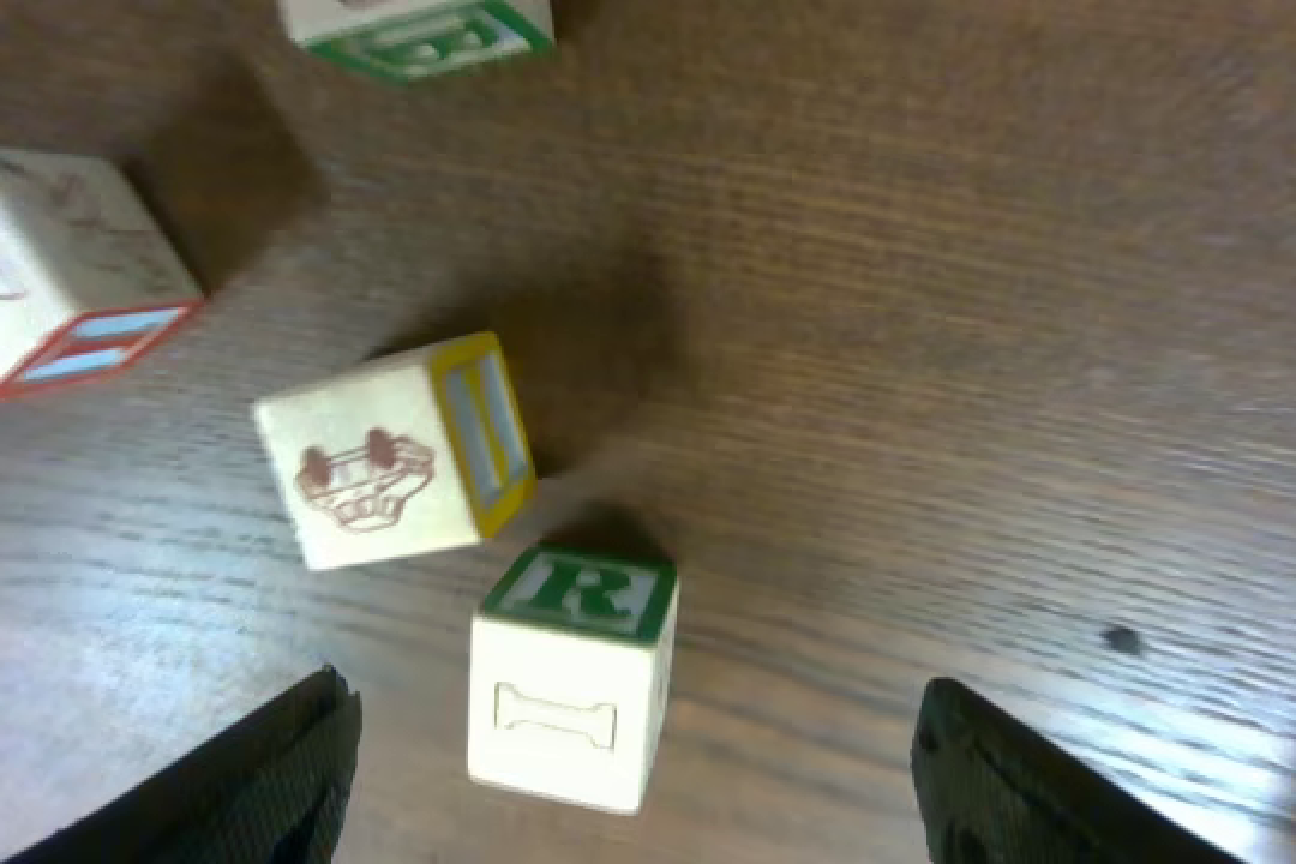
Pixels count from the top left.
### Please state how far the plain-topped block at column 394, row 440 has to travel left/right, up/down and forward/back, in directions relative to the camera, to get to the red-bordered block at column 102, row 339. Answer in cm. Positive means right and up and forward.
(-6, +2, +2)

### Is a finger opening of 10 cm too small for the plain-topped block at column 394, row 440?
no

